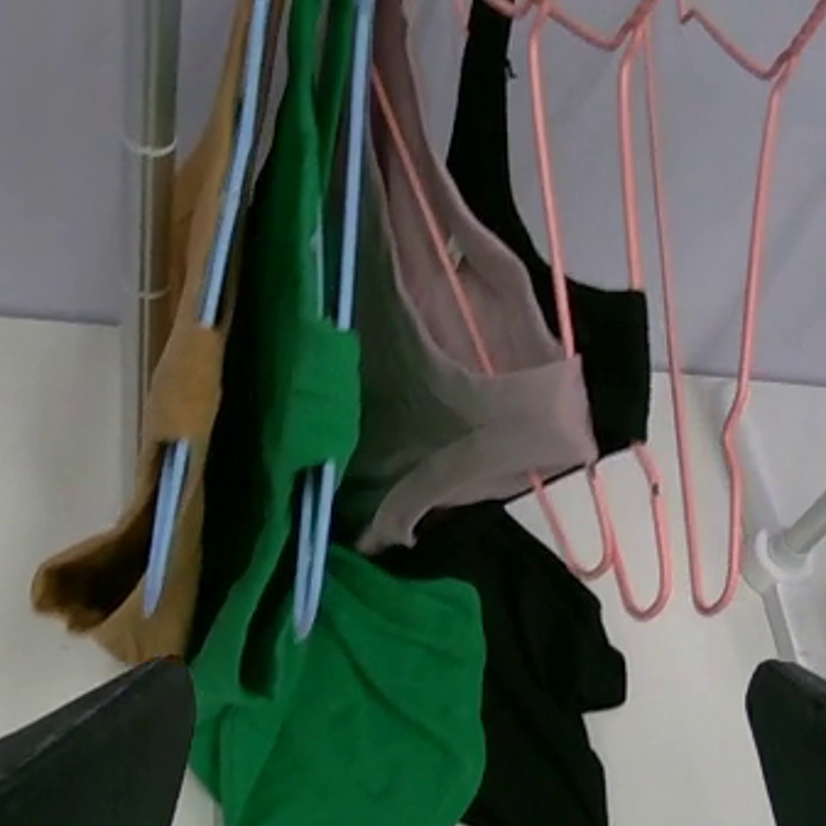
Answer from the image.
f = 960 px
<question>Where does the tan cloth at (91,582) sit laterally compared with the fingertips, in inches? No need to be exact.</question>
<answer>Something like 8 inches left.</answer>
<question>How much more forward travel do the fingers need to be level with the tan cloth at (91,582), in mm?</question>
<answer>206 millimetres along the approach axis.</answer>
